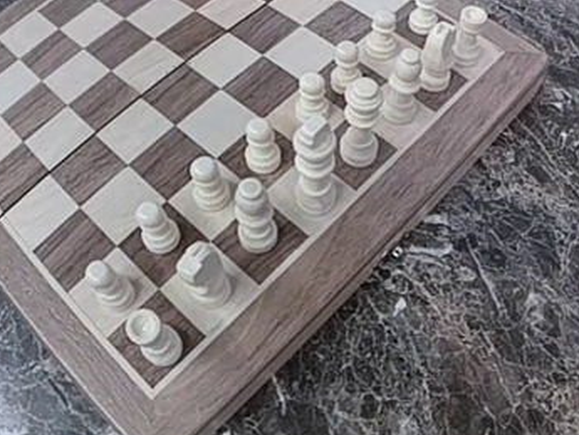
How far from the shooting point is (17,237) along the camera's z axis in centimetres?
25.3

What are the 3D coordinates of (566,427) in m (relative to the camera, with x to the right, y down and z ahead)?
(0.124, 0.093, 0.226)

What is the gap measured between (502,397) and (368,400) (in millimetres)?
61

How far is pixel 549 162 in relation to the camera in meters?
0.29

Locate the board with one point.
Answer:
(103, 88)

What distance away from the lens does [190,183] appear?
0.861 ft

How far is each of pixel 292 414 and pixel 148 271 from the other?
0.286 feet

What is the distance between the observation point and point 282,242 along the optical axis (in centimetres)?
24.7

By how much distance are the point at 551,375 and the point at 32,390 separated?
0.791 feet

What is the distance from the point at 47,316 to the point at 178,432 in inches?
3.08

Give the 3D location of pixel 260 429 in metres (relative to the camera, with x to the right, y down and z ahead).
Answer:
(-0.012, 0.090, 0.234)

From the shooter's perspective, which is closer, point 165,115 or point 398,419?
point 398,419

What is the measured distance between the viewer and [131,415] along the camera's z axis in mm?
214

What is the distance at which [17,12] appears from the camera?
0.33 metres

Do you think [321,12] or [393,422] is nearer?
[393,422]

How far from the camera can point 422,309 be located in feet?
0.84

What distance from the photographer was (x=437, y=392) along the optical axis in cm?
23.8

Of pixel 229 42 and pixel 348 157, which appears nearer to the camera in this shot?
pixel 348 157
